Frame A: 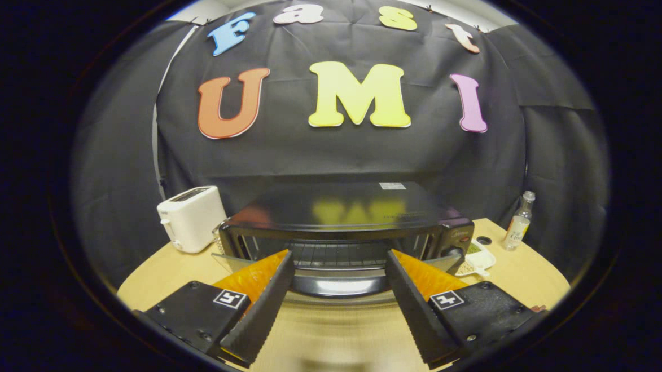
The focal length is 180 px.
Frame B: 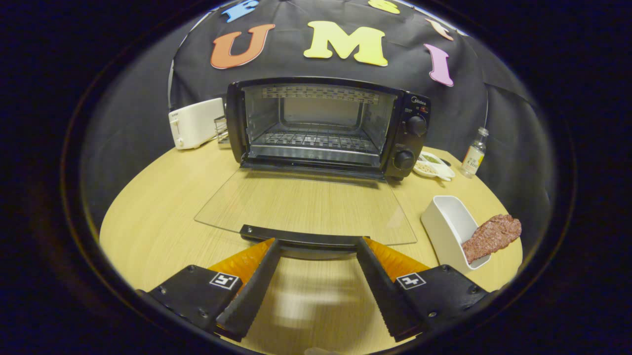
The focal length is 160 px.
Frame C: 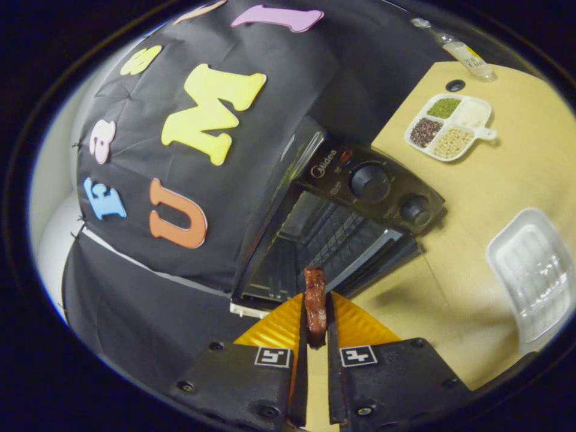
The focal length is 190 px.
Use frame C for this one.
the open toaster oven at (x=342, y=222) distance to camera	34.4 cm
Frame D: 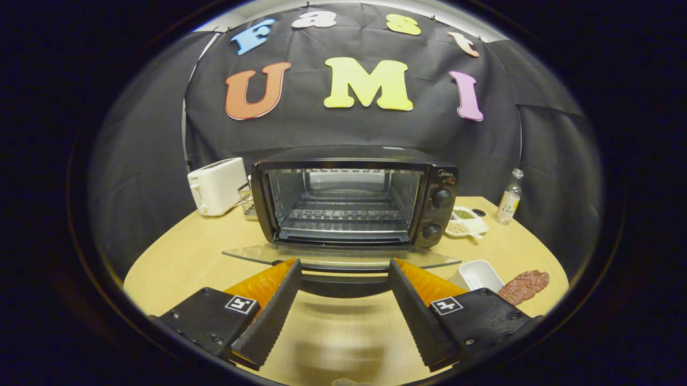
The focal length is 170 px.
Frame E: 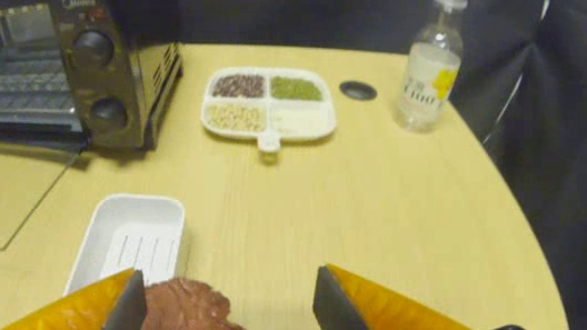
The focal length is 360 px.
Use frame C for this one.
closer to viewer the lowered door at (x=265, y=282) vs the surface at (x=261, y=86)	the lowered door at (x=265, y=282)
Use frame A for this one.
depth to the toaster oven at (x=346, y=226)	20.0 cm
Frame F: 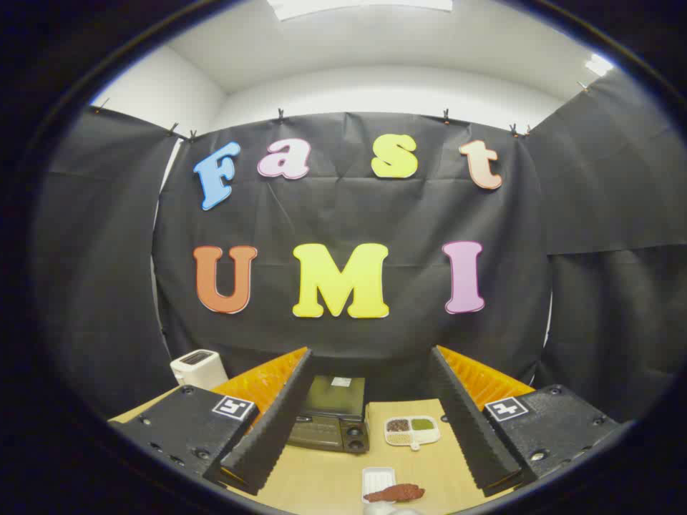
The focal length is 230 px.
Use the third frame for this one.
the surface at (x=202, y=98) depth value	45.7 cm
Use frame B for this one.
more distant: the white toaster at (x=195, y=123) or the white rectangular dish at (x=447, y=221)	the white toaster
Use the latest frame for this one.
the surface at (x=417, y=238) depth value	80.0 cm
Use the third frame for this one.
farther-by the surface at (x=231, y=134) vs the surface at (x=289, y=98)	7.4 cm
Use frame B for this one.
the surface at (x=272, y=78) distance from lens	18.7 cm
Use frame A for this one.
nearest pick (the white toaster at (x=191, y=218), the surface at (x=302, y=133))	the white toaster at (x=191, y=218)
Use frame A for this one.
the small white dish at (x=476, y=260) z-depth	28.9 cm
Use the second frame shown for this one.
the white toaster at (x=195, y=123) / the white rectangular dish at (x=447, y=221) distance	63.1 cm
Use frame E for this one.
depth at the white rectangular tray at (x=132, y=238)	25.4 cm
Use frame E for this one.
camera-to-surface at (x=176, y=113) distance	42.5 cm
